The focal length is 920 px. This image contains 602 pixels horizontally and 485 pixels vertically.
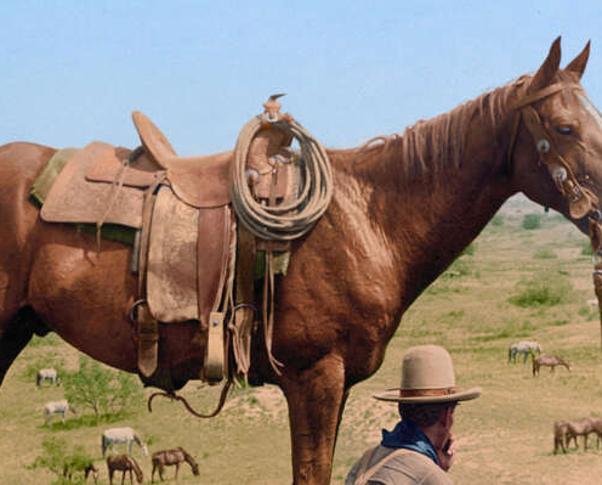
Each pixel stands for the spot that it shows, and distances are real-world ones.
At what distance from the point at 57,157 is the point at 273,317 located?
1716 millimetres

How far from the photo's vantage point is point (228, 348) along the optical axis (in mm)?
5263

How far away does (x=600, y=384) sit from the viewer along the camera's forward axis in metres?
20.2

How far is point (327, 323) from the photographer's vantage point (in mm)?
5180

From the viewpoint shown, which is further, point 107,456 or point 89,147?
point 107,456

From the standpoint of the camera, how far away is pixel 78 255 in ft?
17.6

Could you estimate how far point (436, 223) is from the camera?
17.3 feet

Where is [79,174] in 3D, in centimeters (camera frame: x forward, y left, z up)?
(553, 133, 41)

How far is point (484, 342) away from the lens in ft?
82.7

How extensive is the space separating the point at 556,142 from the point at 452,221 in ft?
2.49

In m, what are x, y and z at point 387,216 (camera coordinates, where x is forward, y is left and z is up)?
(5.35, -0.51, 0.15)

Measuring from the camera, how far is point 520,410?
56.3 ft

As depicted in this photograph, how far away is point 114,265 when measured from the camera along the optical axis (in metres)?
5.37

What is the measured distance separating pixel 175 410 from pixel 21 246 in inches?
509

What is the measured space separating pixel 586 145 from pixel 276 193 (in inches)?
68.2

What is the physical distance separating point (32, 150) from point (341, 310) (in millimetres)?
2232

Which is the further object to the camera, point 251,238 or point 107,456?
point 107,456

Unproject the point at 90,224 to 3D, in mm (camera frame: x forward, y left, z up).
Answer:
(5417, 1239, 107)

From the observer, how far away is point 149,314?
17.3 feet

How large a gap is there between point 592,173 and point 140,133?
2.70 metres
